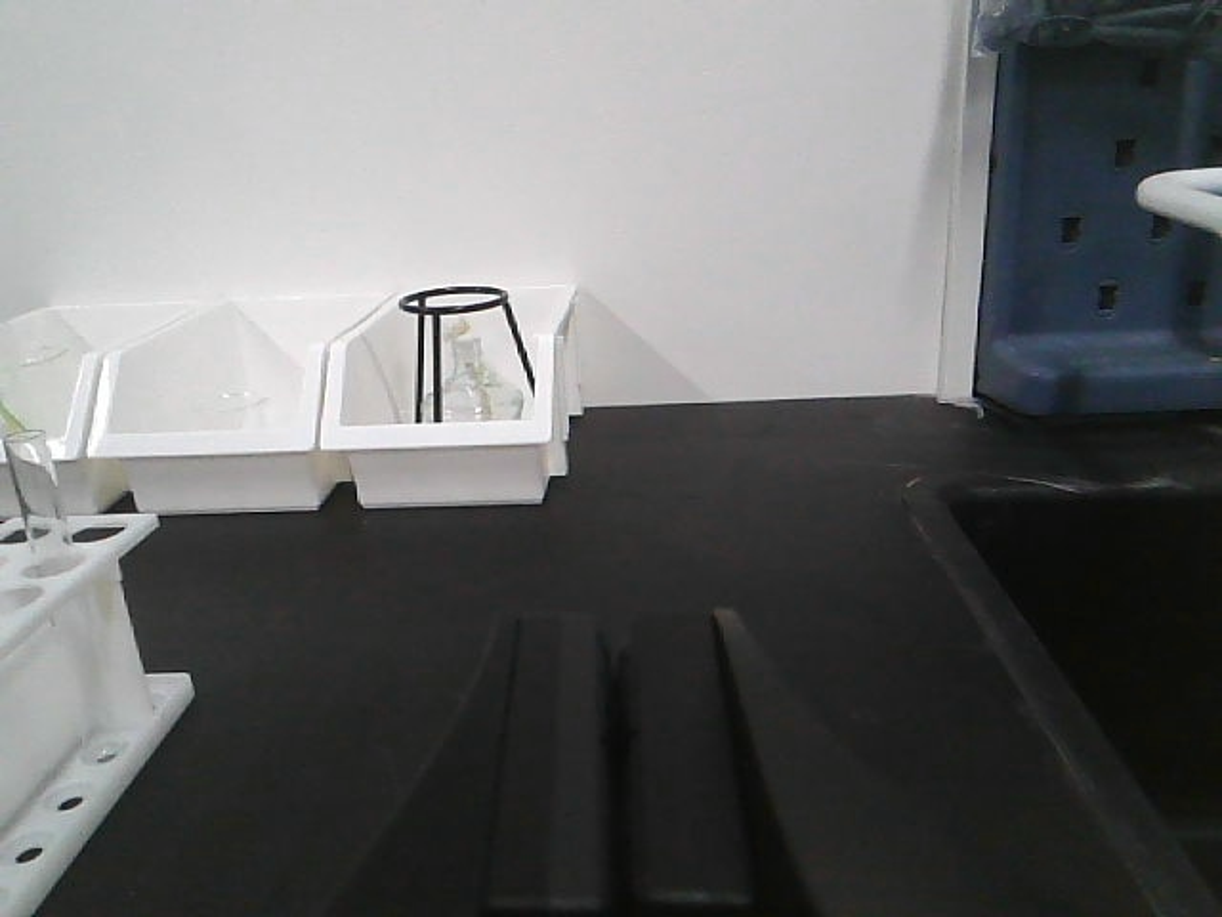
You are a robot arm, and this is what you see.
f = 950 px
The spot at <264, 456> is 1.8 inches above the work surface.
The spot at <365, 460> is 1.5 inches above the work surface.
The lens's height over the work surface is 10.5 inches.
